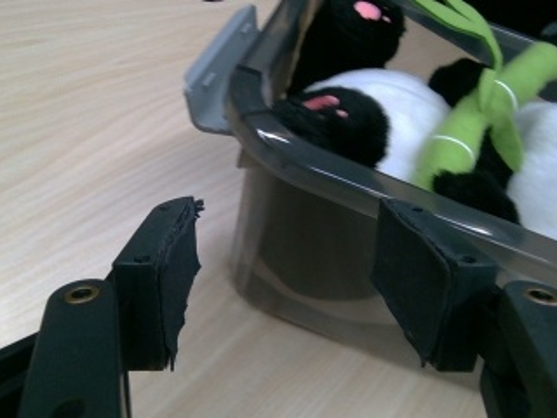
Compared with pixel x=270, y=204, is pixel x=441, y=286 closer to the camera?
yes

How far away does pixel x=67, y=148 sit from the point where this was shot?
24.8 cm or so.

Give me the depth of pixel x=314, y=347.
Its depth is about 21.0 cm.

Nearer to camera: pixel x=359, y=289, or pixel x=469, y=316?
Pixel x=469, y=316 sits closer.

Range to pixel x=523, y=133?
Approximately 17.9 cm.

